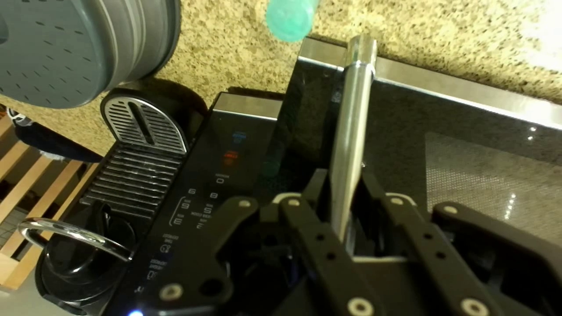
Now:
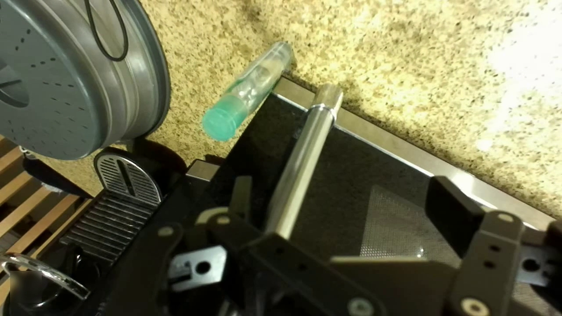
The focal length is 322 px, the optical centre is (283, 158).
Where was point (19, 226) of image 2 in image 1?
[25, 202]
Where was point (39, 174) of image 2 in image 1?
[37, 141]
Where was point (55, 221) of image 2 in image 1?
[63, 190]
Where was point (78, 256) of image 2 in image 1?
[106, 215]
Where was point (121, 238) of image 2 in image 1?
[149, 191]
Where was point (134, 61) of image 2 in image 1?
out of view
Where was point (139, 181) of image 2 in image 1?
[157, 126]
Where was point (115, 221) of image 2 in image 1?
[137, 175]
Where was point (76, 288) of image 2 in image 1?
[114, 248]
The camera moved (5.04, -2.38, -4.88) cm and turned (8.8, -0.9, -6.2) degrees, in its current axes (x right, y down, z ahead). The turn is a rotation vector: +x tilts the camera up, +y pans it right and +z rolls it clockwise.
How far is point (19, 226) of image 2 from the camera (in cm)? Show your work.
Match in image 1: (25, 202)
Lens distortion: small
Without the rotation = (25, 202) rotated by (-8.8, 0.9, 6.2) degrees = (21, 224)
Parallax in x = 21 − 19 = 2 px, too small to triangulate
Depth by eye ≈ 88.7 cm
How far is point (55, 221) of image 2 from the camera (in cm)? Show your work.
Match in image 1: (63, 190)
Lens distortion: small
Without the rotation = (63, 190) rotated by (-8.8, 0.9, 6.2) degrees = (61, 216)
Parallax in x = 61 − 55 = 6 px, too small to triangulate
Depth by eye ≈ 93.7 cm
